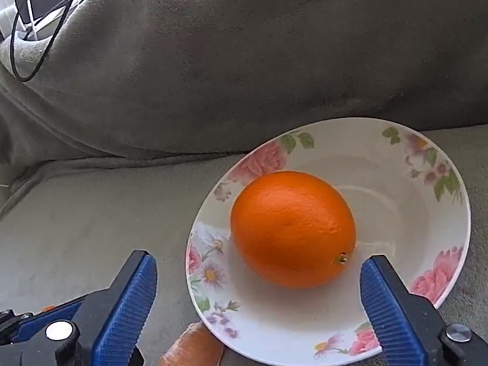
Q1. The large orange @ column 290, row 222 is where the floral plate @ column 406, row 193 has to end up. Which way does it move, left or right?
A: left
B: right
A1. A

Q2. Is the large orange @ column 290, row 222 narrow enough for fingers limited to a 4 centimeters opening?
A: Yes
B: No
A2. B

